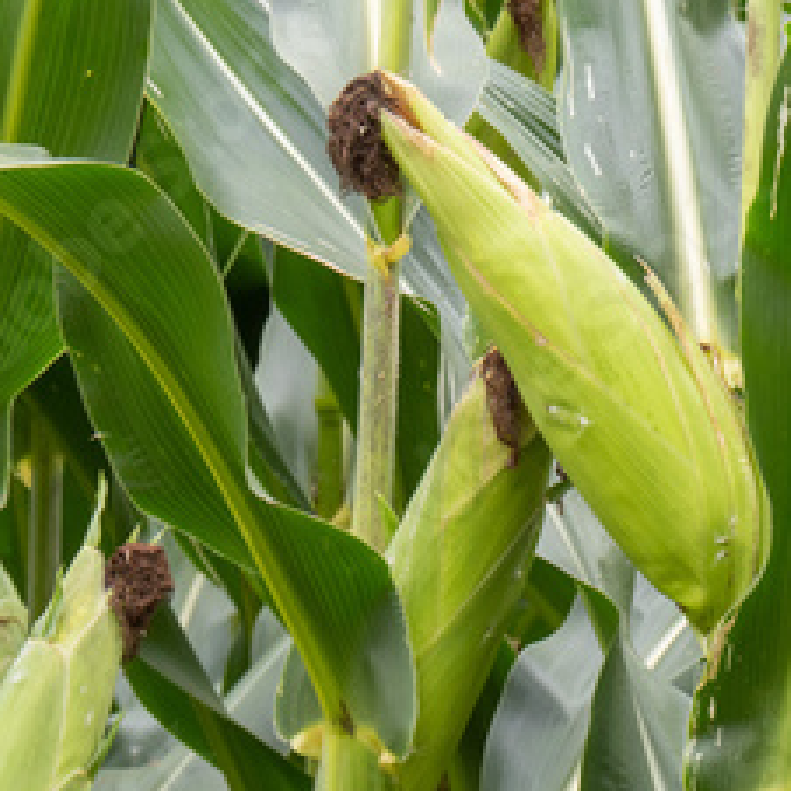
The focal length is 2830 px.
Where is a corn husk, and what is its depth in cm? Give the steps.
Pixel: (600, 369)
Edge pixels: (390, 75), (747, 586)
Apparent size = √((747 − 390)² + (586 − 75)²) = 623 px
Real size ≈ 23.0 cm
Distance from the camera = focal length × real size ÷ apparent size = 2830 × 23.0 ÷ 623 = 104.5 cm
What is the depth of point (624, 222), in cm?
113.9
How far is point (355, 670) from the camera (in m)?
1.125
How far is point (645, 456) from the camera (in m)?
1.041
